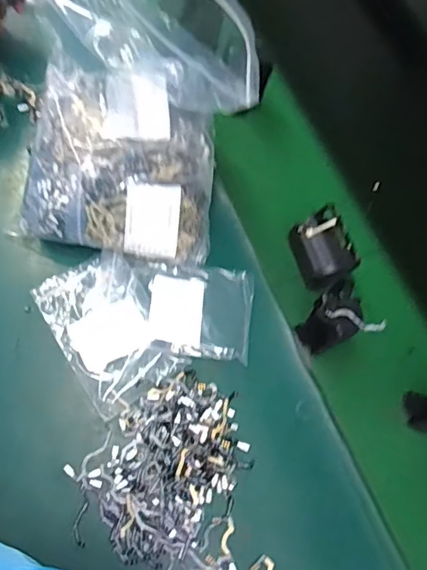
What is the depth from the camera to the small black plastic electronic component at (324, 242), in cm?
50.6
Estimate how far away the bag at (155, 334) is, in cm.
48.8
